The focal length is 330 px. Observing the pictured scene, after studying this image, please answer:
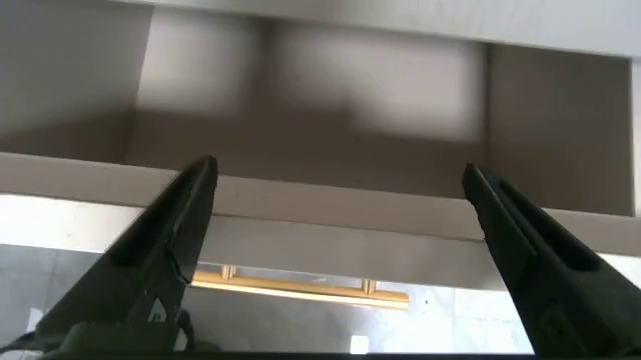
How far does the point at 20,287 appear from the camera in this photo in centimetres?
57.7

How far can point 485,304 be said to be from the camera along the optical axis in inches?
23.90

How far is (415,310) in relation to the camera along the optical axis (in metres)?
0.601

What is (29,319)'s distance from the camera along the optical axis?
22.92 inches

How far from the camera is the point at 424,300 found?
601 mm
